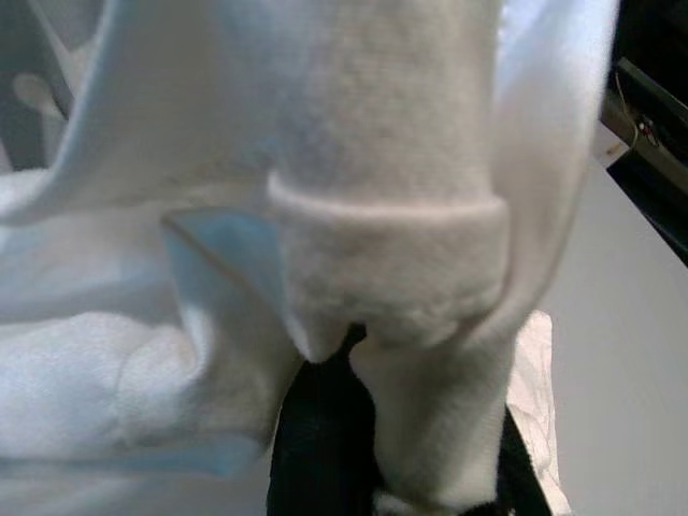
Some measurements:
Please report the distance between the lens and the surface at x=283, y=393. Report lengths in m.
The camera sees the surface at x=283, y=393 at a depth of 0.069 m.
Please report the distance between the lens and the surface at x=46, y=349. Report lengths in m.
The camera sees the surface at x=46, y=349 at a depth of 0.082 m.
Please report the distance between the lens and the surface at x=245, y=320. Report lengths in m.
The camera sees the surface at x=245, y=320 at a depth of 0.067 m.
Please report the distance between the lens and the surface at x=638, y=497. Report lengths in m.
The camera sees the surface at x=638, y=497 at a depth of 0.264 m.
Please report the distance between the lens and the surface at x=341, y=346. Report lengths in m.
The camera sees the surface at x=341, y=346 at a depth of 0.063 m.
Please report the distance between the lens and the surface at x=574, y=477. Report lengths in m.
The camera sees the surface at x=574, y=477 at a depth of 0.249 m.
